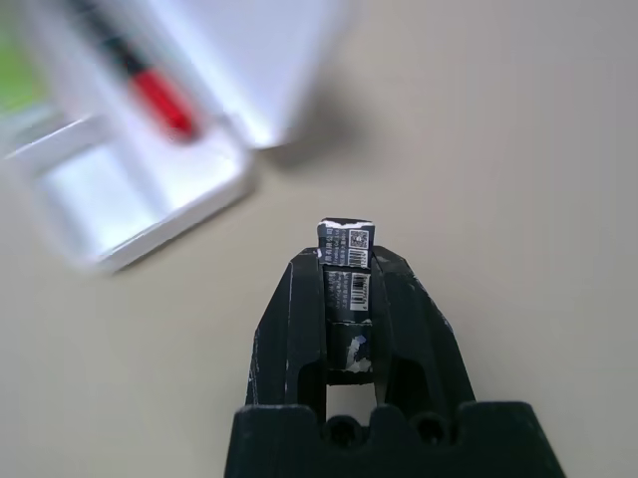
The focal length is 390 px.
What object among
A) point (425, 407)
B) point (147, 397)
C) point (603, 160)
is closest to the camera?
point (425, 407)

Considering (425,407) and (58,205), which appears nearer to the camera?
(425,407)

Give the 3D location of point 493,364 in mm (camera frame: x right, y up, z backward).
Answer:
(84, -59, -182)

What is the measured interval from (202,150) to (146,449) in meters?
0.129

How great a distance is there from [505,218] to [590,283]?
0.055 meters

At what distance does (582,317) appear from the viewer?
19.6 centimetres

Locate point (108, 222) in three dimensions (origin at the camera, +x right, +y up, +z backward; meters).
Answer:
(-0.089, 0.007, -0.171)

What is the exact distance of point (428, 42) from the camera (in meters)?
0.234

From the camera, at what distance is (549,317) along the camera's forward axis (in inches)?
7.60

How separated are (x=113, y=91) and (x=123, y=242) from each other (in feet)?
0.260

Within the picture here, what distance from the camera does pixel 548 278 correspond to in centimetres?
19.9

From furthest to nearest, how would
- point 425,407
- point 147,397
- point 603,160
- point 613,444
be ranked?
point 603,160, point 613,444, point 147,397, point 425,407

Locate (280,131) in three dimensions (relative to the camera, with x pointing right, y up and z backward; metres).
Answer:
(-0.013, 0.044, -0.164)

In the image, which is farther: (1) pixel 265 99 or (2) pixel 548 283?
(2) pixel 548 283

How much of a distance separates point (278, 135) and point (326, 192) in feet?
0.138

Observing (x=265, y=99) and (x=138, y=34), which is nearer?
(x=265, y=99)

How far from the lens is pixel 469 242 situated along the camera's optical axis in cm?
19.9

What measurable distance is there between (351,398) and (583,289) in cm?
13.4

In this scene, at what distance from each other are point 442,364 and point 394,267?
1.29 inches

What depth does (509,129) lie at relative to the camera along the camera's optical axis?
223mm

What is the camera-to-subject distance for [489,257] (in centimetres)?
19.8

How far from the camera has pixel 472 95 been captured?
0.226 metres

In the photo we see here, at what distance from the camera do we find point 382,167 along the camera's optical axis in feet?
0.671
